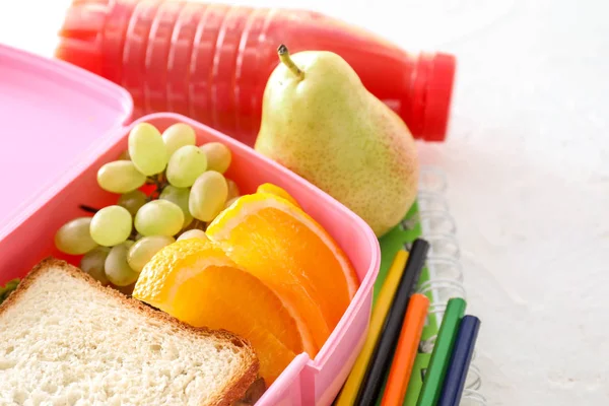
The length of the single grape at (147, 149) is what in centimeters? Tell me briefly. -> Measured end to end, the single grape at (147, 149) is approximately 2 cm.
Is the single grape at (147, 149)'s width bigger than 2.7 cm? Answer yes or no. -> no
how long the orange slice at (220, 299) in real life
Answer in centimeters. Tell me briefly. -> Physically, the orange slice at (220, 299) is about 7 cm in length.
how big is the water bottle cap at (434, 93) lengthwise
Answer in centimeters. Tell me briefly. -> The real-world length of the water bottle cap at (434, 93) comes to approximately 4 cm.
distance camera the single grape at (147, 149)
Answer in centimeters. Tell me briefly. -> The depth of the single grape at (147, 149) is 50 cm.
